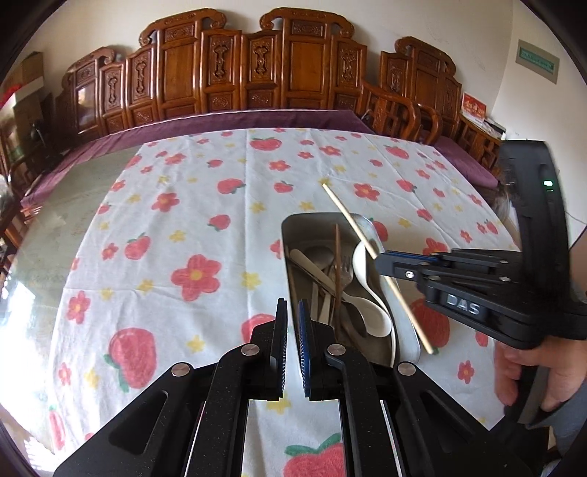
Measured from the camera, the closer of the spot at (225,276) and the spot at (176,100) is the spot at (225,276).
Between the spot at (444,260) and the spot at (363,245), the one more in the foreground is the spot at (444,260).
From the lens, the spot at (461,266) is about 0.147 m away.
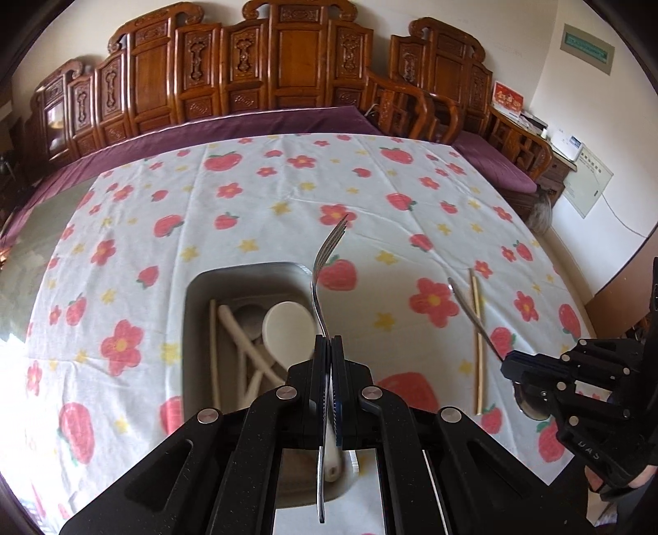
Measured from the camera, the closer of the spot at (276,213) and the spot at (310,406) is the spot at (310,406).
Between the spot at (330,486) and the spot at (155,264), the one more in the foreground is the spot at (330,486).
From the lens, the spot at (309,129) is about 0.801 m away.
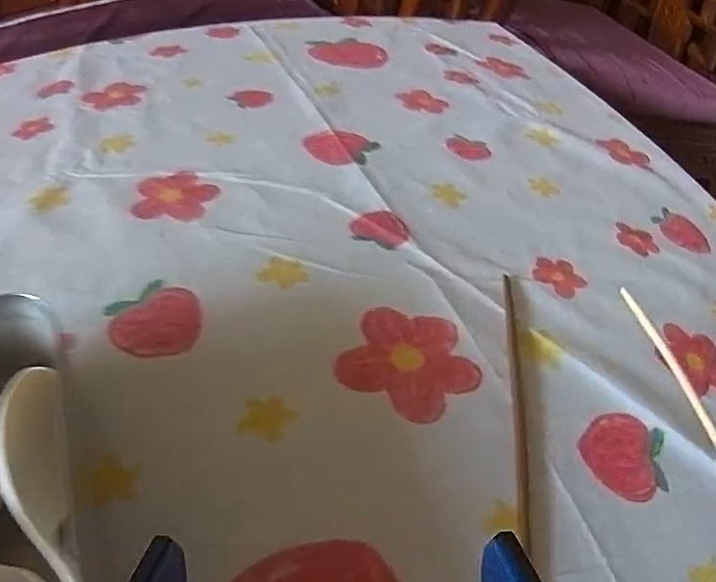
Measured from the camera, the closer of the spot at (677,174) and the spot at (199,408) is the spot at (199,408).
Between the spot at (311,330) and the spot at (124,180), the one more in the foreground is the spot at (311,330).
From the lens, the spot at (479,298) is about 0.326 m away.
